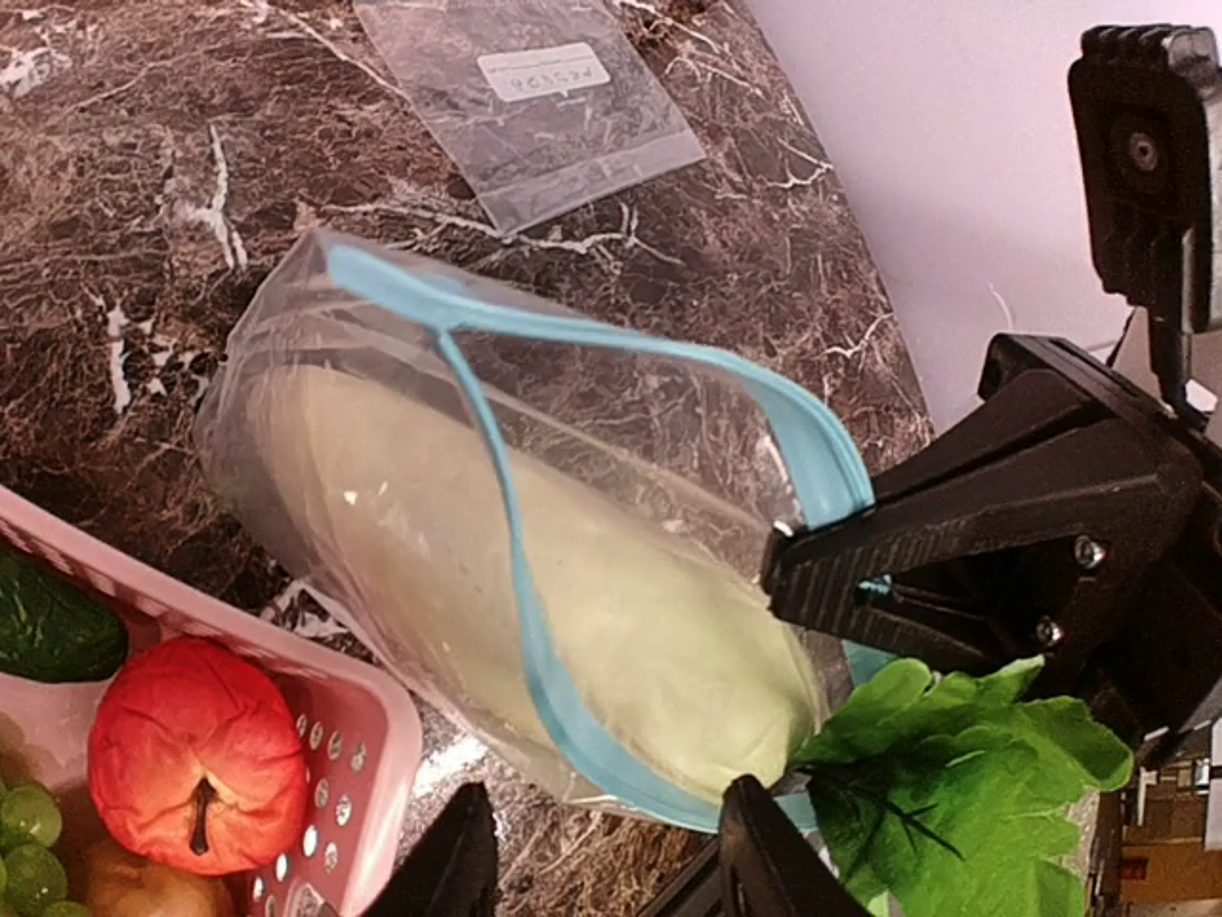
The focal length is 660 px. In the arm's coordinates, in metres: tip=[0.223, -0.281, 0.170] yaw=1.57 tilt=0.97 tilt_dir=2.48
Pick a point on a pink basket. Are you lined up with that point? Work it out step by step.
Pink basket: pixel (358, 721)
Spot straight below the gripper: (409, 750)
Offset right in the picture ≈ -0.008 m
Offset up in the picture ≈ 0.006 m
Picture right, in the arm's axes = (cos(yaw), sin(yaw)) = (cos(1.57), sin(1.57)) = (0.001, 1.000)
Picture up, in the arm's axes = (-sin(yaw), cos(yaw)) = (-1.000, 0.001)
Move = offset right · picture right + offset up · picture up = -0.008 · (0.001, 1.000) + 0.006 · (-1.000, 0.001) = (-0.006, -0.008) m
Target = tip + move = (0.223, -0.281) + (-0.006, -0.008) = (0.217, -0.289) m
Distance to move = √((-0.006)² + (-0.008)²) = 0.010 m
Lined up (within 0.02 m)? 0.010 < 0.02, so yes
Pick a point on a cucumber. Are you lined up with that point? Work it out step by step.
Cucumber: pixel (62, 639)
Spot straight below the gripper: (409, 750)
Offset right in the picture ≈ -0.088 m
Offset up in the picture ≈ 0.020 m
Picture right, in the arm's axes = (cos(yaw), sin(yaw)) = (cos(1.57), sin(1.57)) = (0.001, 1.000)
Picture up, in the arm's axes = (-sin(yaw), cos(yaw)) = (-1.000, 0.001)
Move = offset right · picture right + offset up · picture up = -0.088 · (0.001, 1.000) + 0.020 · (-1.000, 0.001) = (-0.020, -0.088) m
Target = tip + move = (0.223, -0.281) + (-0.020, -0.088) = (0.203, -0.369) m
Distance to move = √((-0.020)² + (-0.088)²) = 0.090 m
Lined up (within 0.02 m)? 0.090 ≥ 0.02, so no
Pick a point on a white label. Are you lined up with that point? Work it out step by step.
White label: pixel (520, 75)
Spot straight below the gripper: (409, 750)
Offset right in the picture ≈ 0.073 m
Offset up in the picture ≈ 0.346 m
Picture right, in the arm's axes = (cos(yaw), sin(yaw)) = (cos(1.57), sin(1.57)) = (0.001, 1.000)
Picture up, in the arm's axes = (-sin(yaw), cos(yaw)) = (-1.000, 0.001)
Move = offset right · picture right + offset up · picture up = 0.073 · (0.001, 1.000) + 0.346 · (-1.000, 0.001) = (-0.346, 0.073) m
Target = tip + move = (0.223, -0.281) + (-0.346, 0.073) = (-0.123, -0.208) m
Distance to move = √((-0.346)² + 0.073²) = 0.354 m
Lined up (within 0.02 m)? 0.354 ≥ 0.02, so no
